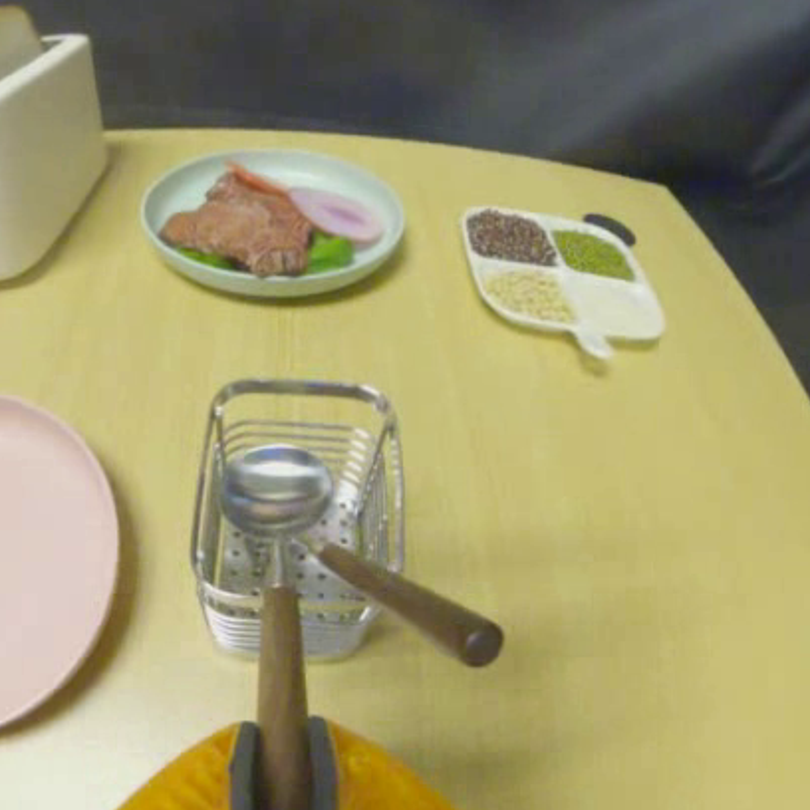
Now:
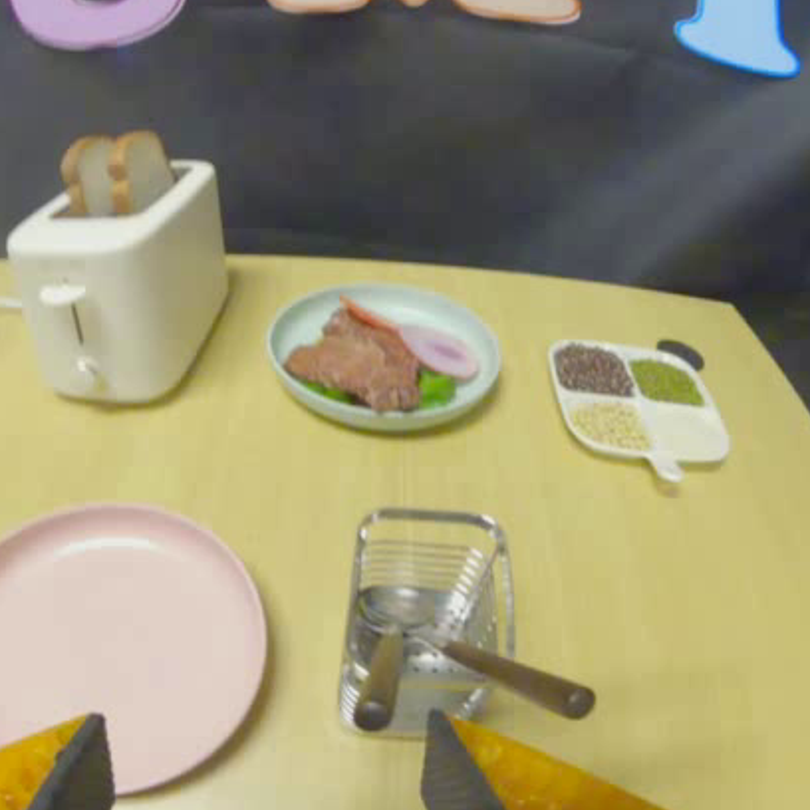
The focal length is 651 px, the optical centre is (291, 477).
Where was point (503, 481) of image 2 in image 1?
[404, 352]
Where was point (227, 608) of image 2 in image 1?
[79, 503]
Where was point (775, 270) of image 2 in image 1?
[715, 158]
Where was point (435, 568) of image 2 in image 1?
[311, 451]
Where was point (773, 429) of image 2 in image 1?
[711, 311]
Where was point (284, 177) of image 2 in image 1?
[181, 56]
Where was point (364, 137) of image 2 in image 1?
[262, 8]
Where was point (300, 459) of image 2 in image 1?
[172, 334]
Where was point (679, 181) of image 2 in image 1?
[611, 60]
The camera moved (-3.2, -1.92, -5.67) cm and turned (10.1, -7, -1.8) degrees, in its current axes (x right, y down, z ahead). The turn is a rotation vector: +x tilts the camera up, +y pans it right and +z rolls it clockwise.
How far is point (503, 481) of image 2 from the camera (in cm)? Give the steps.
Match in image 1: (404, 352)
Lens distortion: too large to triangulate
Depth by eye ≈ 47.5 cm
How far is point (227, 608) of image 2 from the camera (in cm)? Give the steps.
Match in image 1: (79, 503)
Lens distortion: too large to triangulate
Depth by eye ≈ 38.9 cm
